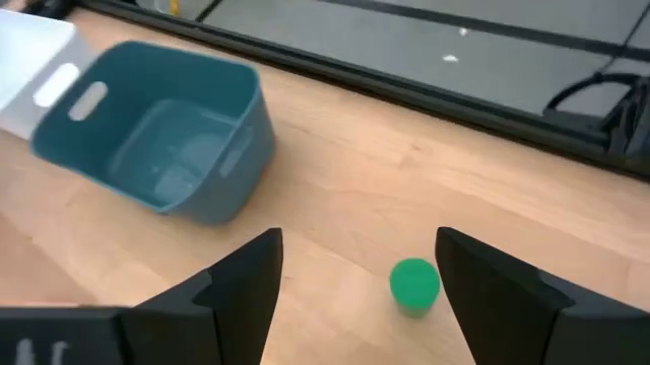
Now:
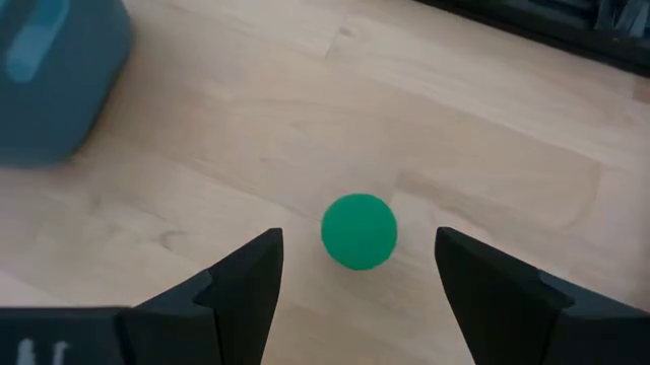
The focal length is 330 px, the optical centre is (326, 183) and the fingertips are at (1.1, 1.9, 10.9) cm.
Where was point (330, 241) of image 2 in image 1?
[395, 292]
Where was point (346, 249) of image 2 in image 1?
[404, 297]
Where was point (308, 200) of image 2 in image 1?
[380, 264]
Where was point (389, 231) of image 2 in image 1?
[434, 284]
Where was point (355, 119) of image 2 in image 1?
[420, 209]
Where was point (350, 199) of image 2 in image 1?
[408, 261]
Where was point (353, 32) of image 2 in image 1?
[421, 148]
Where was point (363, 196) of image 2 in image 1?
[416, 259]
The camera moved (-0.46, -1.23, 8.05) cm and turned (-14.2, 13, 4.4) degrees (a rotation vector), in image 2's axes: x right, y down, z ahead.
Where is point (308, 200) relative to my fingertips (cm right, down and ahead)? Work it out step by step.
Match in image 1: (380, 264)
Lens distortion: small, but the shift is too small to rely on once the turn is undone
Depth by eye ≈ 18.5 cm
Right of the camera = (x - centre x) * depth / focal length = (308 - 326) * 18.5 / 330 = -1.0 cm
Down from the camera = (y - centre y) * depth / focal length = (200 - 183) * 18.5 / 330 = 1.0 cm
Offset = (right, down, depth) - fingertips = (-1.0, 1.0, 18.5) - (1.1, 1.9, 10.9) = (-2.1, -0.9, 7.6) cm
If I closed now, would that point be between the fingertips? no
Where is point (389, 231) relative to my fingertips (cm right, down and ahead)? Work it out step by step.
Match in image 1: (434, 284)
Lens distortion: small
With the camera's turn undone = (434, 284) rotated by (14.2, -13, -4.4) degrees = (356, 191)
Parallax in y = 191 - 231 = -40 px
Pixels from centre = 191 - 183 = 8 px
Depth = (focal length * move down - pixels from centre * move ahead) / parallax = (330 * (-1.23) - 8 * 8.05) / (-40) = (-405.9 - 64.4) / (-40) = -470.3 / (-40) = 11.8 cm
Right of the camera = (x - centre x) * depth / focal length = (389 - 326) * 11.8 / 330 = 2.3 cm
Down from the camera = (y - centre y) * depth / focal length = (231 - 183) * 11.8 / 330 = 1.7 cm
Offset = (right, down, depth) - fingertips = (2.3, 1.7, 11.8) - (1.1, 1.9, 10.9) = (1.2, -0.2, 0.9) cm
If I closed now, would that point be between the fingertips? maybe
